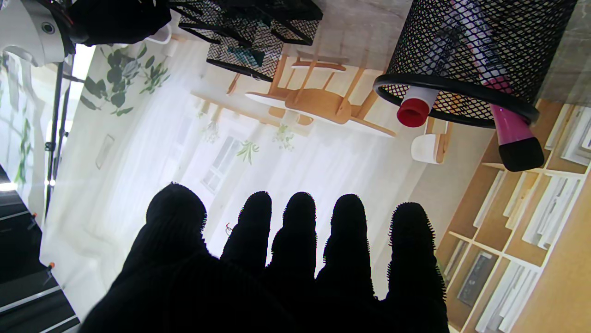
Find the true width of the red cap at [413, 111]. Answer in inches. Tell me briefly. The red cap at [413, 111]: about 0.6 inches.
